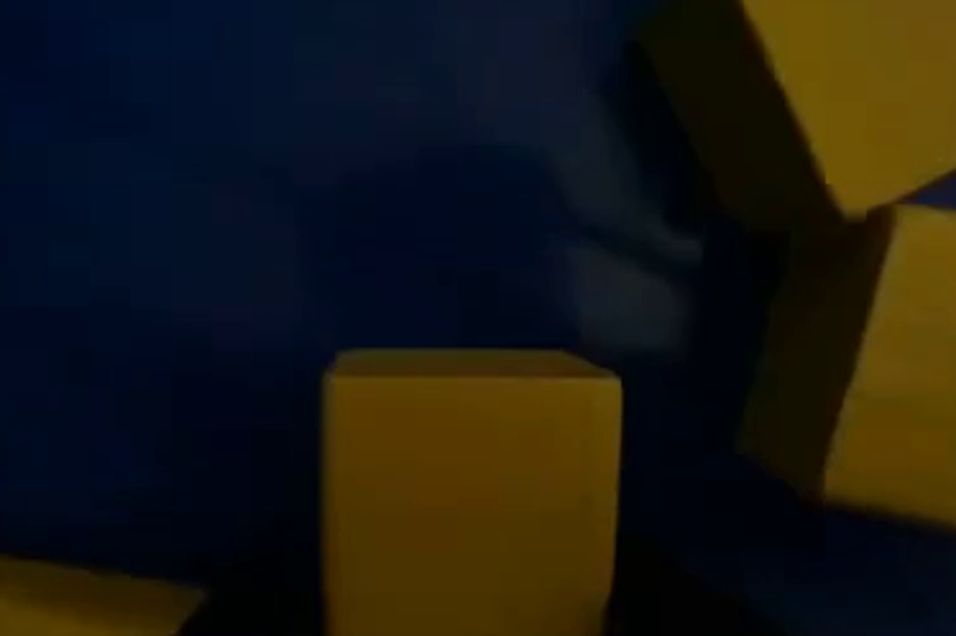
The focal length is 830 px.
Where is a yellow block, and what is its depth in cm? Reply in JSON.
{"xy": [469, 432], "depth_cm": 8.3}
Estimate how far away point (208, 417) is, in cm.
11.3
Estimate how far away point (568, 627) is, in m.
0.09
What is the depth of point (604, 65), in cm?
10.3
